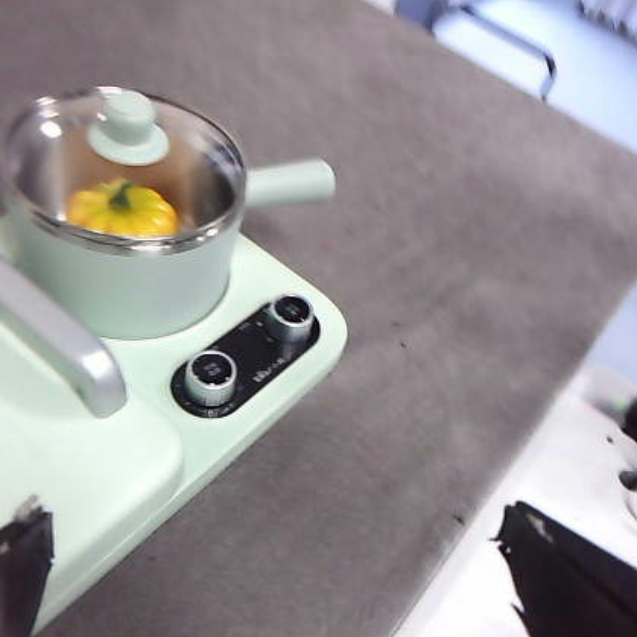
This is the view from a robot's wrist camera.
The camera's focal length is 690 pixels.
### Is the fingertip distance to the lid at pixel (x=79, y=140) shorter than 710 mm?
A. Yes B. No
A

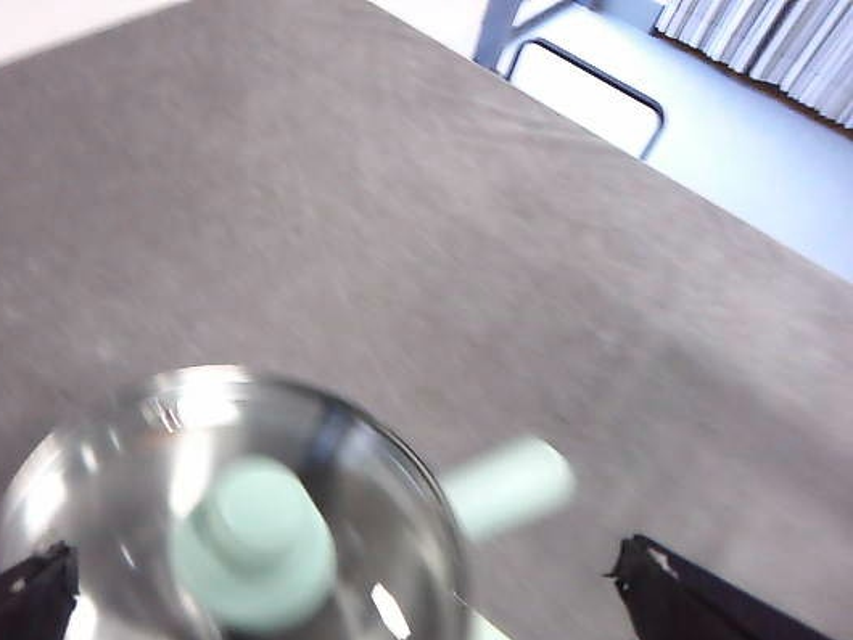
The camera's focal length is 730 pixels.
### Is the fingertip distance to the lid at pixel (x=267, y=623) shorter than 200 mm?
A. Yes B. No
A

